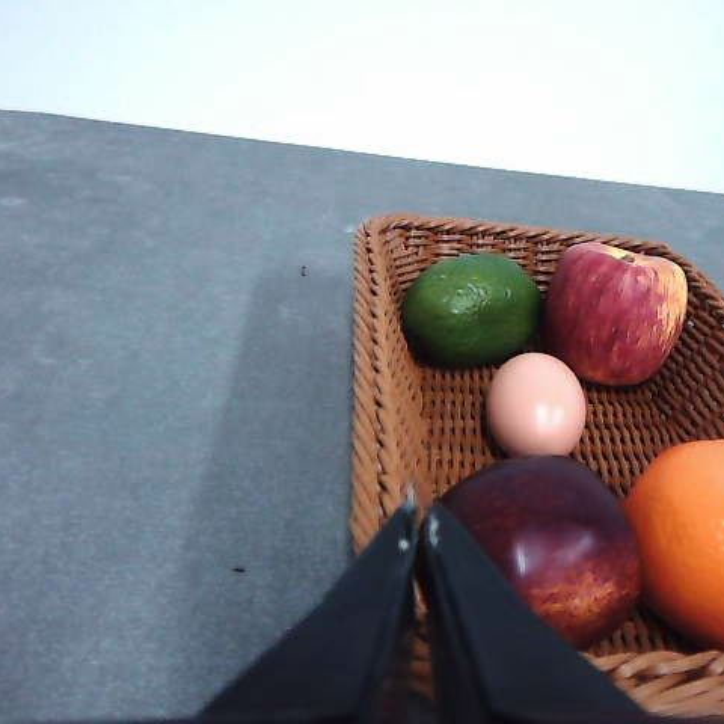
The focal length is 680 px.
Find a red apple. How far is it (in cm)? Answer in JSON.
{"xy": [617, 312], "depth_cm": 33.3}
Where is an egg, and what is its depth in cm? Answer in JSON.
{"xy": [536, 401], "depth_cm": 28.6}
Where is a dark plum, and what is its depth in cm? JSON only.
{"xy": [558, 545], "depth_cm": 19.4}
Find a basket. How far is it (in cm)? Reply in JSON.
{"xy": [385, 392], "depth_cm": 24.9}
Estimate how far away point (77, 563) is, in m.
0.246
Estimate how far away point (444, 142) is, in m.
0.713
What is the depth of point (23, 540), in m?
0.250
